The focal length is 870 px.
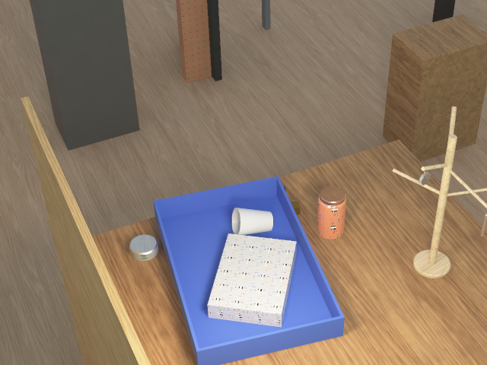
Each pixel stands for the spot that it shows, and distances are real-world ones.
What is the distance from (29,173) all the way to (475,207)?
2041 mm

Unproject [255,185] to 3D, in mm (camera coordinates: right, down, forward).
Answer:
(37, 11, 2734)

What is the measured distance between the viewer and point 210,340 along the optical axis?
7.711ft

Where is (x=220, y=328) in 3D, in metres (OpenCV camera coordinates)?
(-0.063, 0.397, 2.381)

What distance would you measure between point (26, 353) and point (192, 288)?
43.01 inches

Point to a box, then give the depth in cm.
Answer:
[253,280], 243.7 cm

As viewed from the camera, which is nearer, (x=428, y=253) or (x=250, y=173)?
(x=428, y=253)

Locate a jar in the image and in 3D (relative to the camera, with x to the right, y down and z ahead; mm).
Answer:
(331, 212), at (257, 88, 2557)

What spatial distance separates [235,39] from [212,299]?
2782 mm

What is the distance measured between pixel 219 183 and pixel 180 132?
43.5 cm

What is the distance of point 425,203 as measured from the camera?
2747 mm

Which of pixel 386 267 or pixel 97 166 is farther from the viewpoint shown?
pixel 97 166

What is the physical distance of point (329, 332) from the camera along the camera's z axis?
2.33 meters

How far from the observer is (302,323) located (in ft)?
7.83

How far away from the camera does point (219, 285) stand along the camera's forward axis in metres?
2.42

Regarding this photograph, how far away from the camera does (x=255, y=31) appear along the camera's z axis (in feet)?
16.36

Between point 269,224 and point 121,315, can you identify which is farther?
point 269,224

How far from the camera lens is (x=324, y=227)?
2.61 m

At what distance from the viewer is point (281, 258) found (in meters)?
2.50
